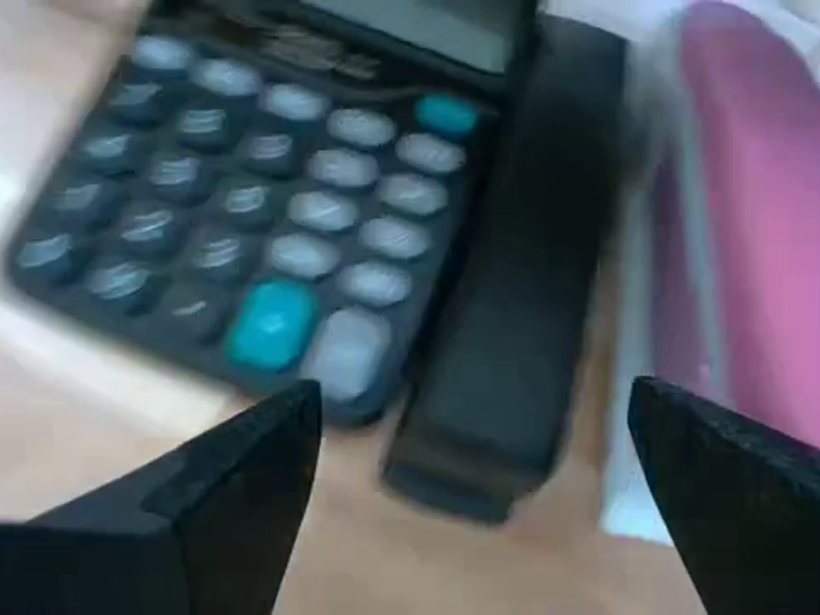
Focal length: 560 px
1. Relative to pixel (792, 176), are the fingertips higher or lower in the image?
lower
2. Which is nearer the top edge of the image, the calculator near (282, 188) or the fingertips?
the calculator near (282, 188)
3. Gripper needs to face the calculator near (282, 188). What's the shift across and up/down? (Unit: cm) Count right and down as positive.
(-5.2, -3.2)
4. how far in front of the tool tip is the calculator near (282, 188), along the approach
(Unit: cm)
5.9
